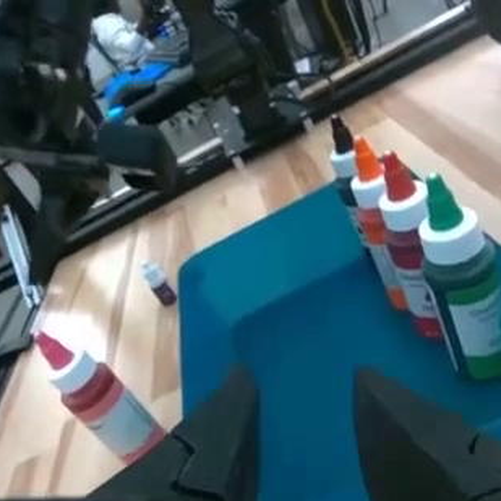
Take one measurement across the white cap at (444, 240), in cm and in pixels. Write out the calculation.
True span ≈ 2.5 cm
Endpoints: (423, 248), (478, 228)
Span in the image = sqrt((478 - 423)^2 + (248 - 228)^2) = 59 px
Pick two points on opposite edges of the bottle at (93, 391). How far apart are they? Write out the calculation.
True span ≈ 3.4 cm
Endpoints: (72, 413), (112, 372)
Span in the image = sqrt((112 - 72)^2 + (413 - 372)^2) = 57 px
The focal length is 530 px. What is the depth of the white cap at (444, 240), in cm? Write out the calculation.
Depth = focal length * true span / span in the image = 530 * 2.5 / 59 = 22.5 cm
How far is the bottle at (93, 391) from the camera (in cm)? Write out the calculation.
Depth = focal length * true span / span in the image = 530 * 3.4 / 57 = 31.6 cm
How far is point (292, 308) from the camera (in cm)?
42.3
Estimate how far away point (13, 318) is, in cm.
68.4
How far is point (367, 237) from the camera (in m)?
0.330
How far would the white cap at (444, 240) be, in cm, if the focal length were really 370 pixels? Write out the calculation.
Depth = focal length * true span / span in the image = 370 * 2.5 / 59 = 15.7 cm
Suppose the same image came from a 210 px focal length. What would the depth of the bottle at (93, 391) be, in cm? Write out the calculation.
Depth = focal length * true span / span in the image = 210 * 3.4 / 57 = 12.5 cm
